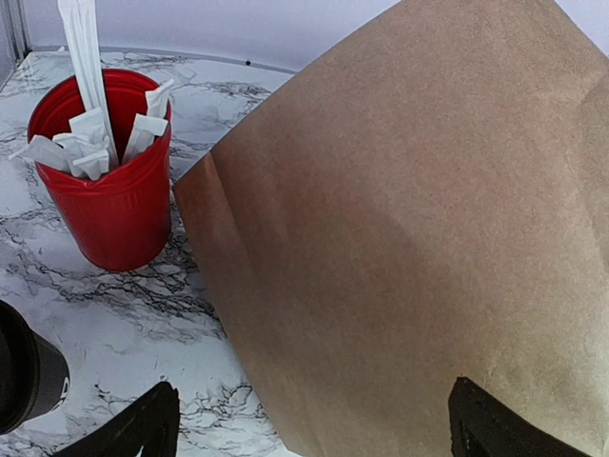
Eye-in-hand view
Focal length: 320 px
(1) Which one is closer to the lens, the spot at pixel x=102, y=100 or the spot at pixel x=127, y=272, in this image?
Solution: The spot at pixel x=102, y=100.
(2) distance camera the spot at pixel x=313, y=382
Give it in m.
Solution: 0.194 m.
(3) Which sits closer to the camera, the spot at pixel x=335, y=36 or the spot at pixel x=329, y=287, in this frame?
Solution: The spot at pixel x=329, y=287.
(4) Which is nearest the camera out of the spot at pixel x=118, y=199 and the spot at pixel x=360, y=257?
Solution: The spot at pixel x=360, y=257.
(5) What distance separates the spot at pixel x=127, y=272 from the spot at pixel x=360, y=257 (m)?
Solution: 0.238 m.
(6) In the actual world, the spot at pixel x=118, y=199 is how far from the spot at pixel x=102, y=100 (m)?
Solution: 0.087 m.
